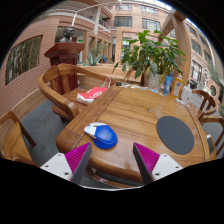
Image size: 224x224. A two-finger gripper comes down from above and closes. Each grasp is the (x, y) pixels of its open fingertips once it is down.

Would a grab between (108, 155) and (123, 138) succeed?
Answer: No

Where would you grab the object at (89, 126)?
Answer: [[94, 147], [115, 131]]

